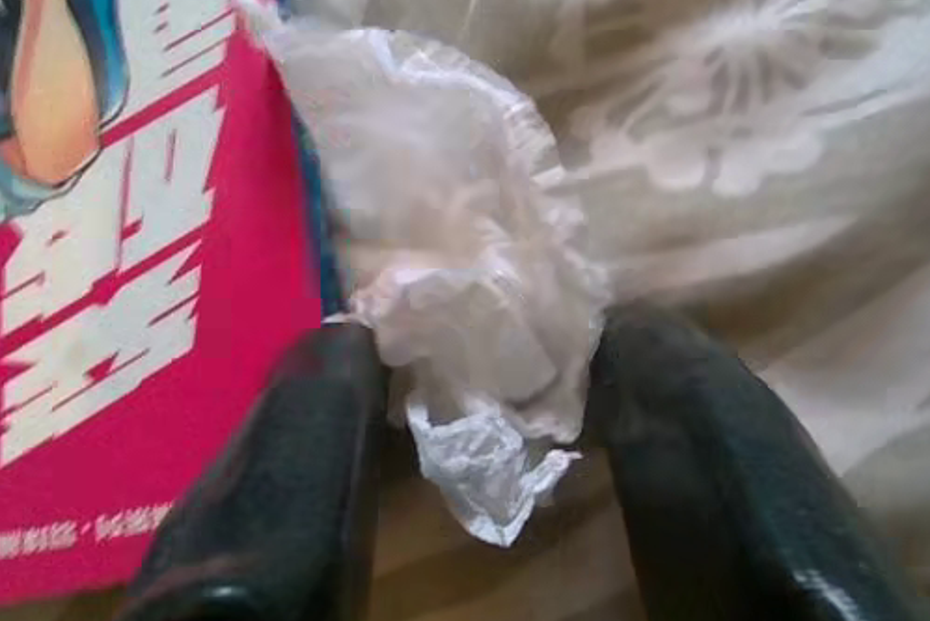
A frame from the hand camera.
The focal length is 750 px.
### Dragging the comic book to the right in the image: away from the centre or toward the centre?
Toward the centre.

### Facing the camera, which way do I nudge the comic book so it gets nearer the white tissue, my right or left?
Left.

